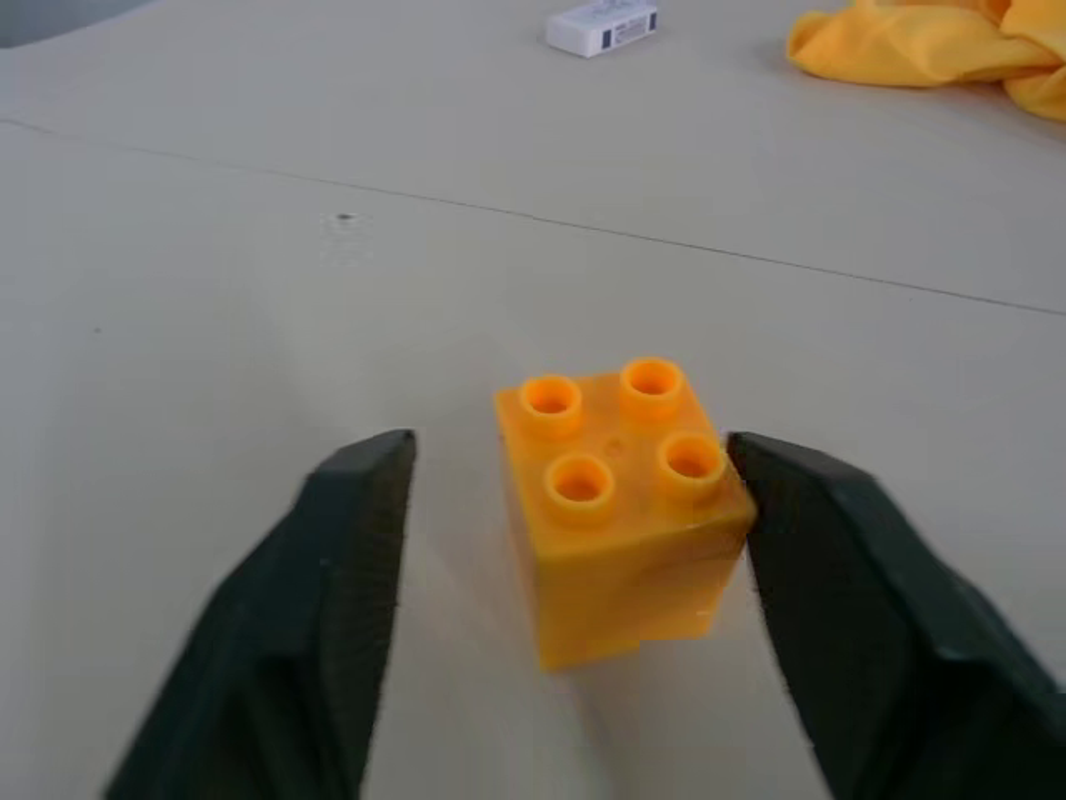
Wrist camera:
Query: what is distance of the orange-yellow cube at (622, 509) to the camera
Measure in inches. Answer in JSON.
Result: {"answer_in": 3.6}
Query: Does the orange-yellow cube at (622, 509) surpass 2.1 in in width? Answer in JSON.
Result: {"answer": false}
